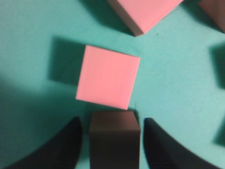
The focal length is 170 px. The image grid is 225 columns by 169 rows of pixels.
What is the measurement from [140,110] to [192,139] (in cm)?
4.8

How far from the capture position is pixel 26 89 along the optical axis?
0.123 m

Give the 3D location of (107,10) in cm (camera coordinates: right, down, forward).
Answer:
(-0.4, -4.5, 11.6)

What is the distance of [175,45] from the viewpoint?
0.122 m

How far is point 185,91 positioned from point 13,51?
125 millimetres

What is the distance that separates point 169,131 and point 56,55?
0.100 meters

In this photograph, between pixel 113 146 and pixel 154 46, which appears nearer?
pixel 113 146

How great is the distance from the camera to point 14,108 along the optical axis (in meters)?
0.125

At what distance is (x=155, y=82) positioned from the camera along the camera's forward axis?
4.98 inches

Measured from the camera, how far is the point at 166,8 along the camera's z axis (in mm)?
88

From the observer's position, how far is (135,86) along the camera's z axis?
4.99 inches

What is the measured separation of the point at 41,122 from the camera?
12.7 centimetres

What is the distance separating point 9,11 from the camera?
115 millimetres

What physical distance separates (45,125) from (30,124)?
10 mm

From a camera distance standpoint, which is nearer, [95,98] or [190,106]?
[95,98]

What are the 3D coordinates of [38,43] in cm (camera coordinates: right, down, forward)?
(-5.1, -2.4, 11.8)

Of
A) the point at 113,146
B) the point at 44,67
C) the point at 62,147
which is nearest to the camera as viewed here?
the point at 62,147
